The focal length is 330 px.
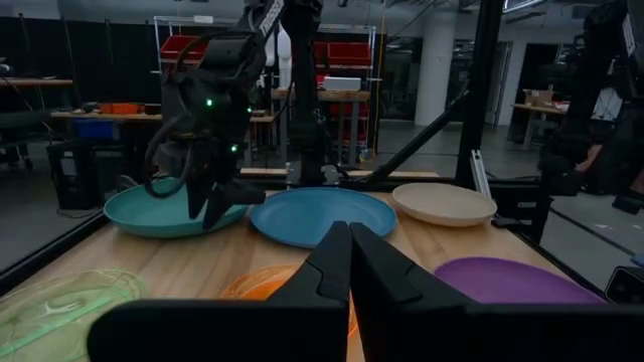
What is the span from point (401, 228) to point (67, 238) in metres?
0.507

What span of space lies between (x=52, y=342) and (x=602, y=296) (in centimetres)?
58.9

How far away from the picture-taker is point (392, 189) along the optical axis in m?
0.734

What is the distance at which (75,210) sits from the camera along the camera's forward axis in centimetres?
234.4

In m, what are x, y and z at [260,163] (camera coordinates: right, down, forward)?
(-0.579, -0.185, 2.934)

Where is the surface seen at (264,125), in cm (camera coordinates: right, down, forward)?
(-49.3, -48.1, 266.3)

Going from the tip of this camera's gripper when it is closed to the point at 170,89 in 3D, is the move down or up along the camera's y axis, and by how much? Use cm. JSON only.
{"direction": "up", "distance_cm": 12.6}

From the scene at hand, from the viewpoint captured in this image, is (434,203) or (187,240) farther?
(434,203)

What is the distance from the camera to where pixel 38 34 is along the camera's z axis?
3.193 meters

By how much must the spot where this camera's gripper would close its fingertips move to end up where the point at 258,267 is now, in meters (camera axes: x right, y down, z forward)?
(-0.099, 0.093, 0.324)

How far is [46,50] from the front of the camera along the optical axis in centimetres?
322.0

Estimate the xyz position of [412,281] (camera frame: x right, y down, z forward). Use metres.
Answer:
(0.018, 0.020, 0.066)

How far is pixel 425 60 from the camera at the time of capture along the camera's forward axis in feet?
14.711

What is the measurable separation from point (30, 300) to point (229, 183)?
0.244 metres

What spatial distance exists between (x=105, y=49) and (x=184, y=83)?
3.839 meters

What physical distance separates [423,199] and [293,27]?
42.8 cm

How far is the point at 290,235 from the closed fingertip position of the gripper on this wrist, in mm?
408

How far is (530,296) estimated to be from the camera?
1.260ft

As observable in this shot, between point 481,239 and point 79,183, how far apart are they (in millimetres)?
2641

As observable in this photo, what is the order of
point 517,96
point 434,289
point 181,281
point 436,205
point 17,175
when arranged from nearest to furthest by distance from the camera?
point 434,289 → point 181,281 → point 436,205 → point 17,175 → point 517,96

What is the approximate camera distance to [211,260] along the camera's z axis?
1.446ft

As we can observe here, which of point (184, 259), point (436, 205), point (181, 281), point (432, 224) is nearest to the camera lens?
point (181, 281)

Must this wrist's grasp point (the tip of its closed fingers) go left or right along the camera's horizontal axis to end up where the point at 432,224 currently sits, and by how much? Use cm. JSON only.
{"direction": "right", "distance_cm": 18.4}

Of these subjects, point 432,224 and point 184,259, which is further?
point 432,224

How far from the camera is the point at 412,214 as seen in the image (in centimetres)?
59.1

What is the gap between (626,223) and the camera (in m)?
2.526

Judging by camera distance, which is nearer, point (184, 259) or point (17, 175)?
point (184, 259)
